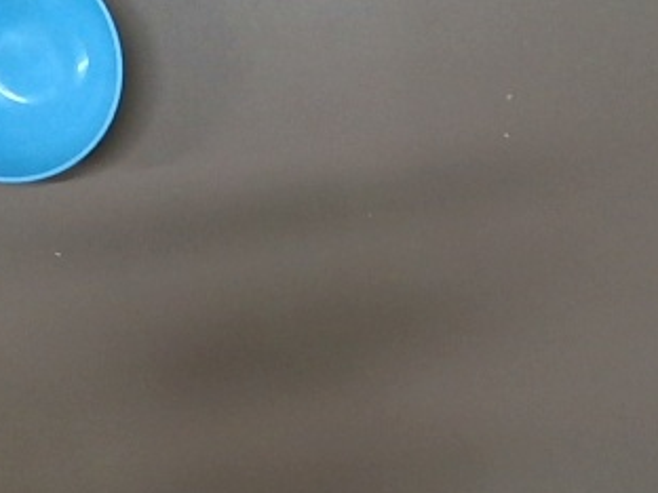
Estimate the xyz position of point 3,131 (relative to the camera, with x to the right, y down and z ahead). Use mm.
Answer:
(-200, -70, 499)

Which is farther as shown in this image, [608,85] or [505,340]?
[505,340]

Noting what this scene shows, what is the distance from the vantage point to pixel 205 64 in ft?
1.691

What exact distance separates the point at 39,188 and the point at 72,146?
5.4 centimetres

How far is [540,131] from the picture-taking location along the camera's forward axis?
538 millimetres

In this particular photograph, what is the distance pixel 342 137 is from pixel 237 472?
253mm

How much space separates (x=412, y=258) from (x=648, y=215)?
162 millimetres

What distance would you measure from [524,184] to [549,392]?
0.505 ft

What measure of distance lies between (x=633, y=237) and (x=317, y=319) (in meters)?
0.223

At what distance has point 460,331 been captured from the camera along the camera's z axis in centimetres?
56.9

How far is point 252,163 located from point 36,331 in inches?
7.40

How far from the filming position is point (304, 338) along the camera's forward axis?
564 mm

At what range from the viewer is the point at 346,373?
0.572 meters

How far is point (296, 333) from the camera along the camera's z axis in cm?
56.3

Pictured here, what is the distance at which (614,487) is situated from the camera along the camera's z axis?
60.7cm

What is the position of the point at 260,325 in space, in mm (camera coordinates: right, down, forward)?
(-47, 55, 560)

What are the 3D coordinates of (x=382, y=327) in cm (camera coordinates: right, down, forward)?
(3.7, 5.6, 56.5)

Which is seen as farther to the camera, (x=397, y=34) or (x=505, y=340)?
(x=505, y=340)

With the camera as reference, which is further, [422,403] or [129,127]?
[422,403]

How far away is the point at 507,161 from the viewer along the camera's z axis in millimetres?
541

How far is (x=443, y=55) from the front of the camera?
0.522 m
